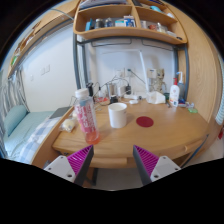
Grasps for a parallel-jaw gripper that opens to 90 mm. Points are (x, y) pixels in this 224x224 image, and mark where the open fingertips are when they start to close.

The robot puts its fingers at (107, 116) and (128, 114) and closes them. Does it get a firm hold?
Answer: Yes

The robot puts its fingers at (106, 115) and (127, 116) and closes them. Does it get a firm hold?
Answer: Yes

